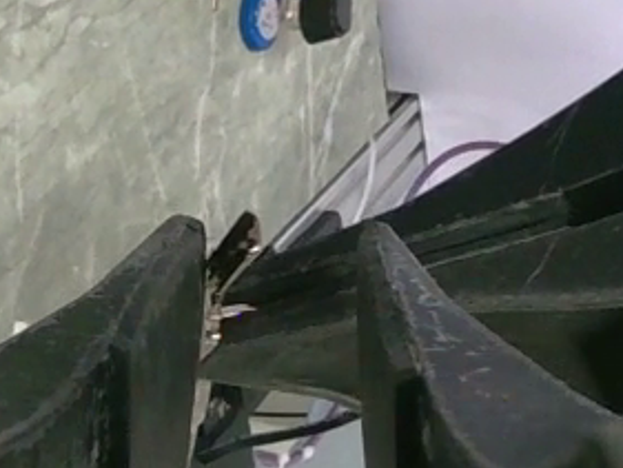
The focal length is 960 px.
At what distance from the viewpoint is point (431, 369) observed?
89 millimetres

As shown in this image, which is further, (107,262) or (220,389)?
(220,389)

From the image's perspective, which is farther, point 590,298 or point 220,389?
point 220,389

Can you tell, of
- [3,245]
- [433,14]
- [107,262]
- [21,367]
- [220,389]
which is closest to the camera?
[21,367]

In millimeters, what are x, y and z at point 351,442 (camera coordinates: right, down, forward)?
(32, 164, 788)

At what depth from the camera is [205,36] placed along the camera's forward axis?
1.770 feet

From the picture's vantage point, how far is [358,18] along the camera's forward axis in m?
0.725

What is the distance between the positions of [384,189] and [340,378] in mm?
630

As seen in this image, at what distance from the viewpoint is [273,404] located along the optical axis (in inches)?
24.46

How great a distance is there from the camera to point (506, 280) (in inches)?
6.31

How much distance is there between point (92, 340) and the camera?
9.6 centimetres

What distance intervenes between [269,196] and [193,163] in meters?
0.093

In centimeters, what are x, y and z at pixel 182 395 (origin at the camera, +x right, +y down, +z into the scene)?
(-1.6, 2.0, 12.1)

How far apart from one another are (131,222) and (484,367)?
42.4 cm

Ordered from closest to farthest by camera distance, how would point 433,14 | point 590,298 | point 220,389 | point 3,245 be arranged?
point 590,298 < point 3,245 < point 220,389 < point 433,14

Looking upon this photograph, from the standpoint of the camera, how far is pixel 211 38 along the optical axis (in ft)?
1.791

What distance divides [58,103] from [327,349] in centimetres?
30.8

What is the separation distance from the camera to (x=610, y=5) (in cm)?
72.8

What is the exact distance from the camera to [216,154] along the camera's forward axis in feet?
1.847

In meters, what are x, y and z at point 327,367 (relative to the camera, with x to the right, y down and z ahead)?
(0.003, 0.023, 0.171)

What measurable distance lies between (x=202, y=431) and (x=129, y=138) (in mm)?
182

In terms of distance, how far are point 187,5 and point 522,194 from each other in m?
0.389

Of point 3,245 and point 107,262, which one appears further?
point 107,262
